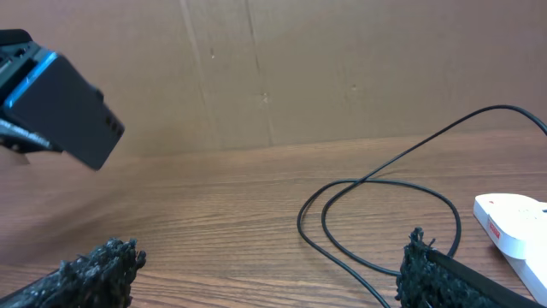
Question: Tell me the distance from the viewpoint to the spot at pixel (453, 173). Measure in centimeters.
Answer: Depth: 43 cm.

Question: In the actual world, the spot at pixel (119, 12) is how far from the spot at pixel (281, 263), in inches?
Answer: Close to 25 in.

